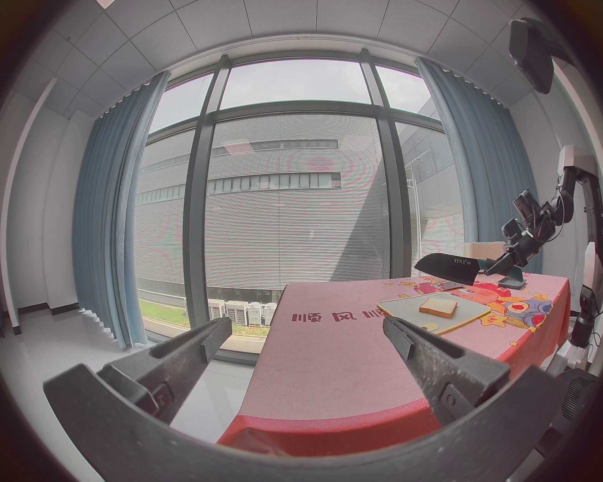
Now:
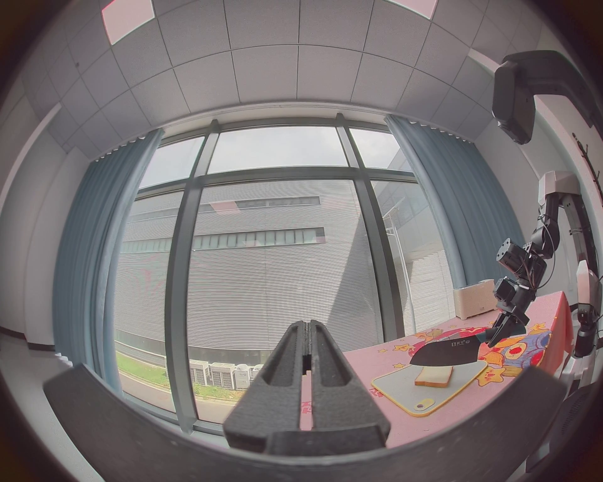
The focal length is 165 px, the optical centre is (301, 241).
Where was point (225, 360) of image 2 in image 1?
[240, 299]
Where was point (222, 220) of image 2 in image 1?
[235, 163]
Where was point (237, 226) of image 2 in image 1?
[251, 168]
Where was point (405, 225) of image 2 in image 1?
[425, 181]
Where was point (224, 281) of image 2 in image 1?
[238, 224]
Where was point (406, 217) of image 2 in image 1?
[427, 172]
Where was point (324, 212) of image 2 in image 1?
[342, 157]
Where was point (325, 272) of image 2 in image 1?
[339, 217]
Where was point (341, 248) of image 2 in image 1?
[357, 194]
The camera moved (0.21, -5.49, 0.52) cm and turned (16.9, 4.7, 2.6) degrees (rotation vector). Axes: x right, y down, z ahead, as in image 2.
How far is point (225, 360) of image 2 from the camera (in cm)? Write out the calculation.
Same point in image 1: (240, 299)
Lens distortion: too large to triangulate
Depth by eye ≈ 85.0 cm
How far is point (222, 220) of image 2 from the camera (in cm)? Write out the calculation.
Same point in image 1: (235, 163)
Lens distortion: too large to triangulate
Depth by eye ≈ 115.3 cm
